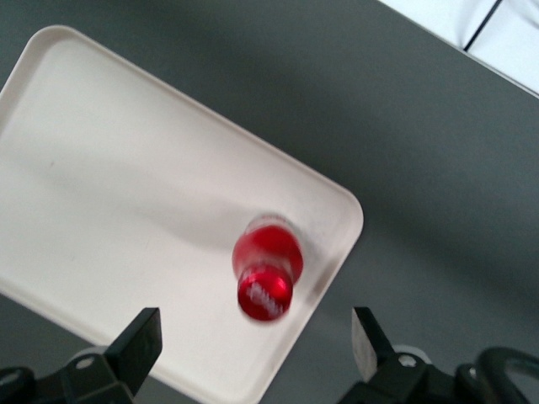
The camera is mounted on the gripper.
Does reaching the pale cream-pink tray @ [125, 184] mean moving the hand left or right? Left, that's it.
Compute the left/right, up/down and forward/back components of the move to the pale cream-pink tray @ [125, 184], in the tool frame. Move 5.7 inches to the left, 1.9 inches up and 7.4 inches forward.
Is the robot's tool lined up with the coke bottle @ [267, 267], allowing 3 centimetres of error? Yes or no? yes
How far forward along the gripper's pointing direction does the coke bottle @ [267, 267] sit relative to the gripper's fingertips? About 0.9 inches along the axis.
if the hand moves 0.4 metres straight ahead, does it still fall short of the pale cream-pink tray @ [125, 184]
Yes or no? no
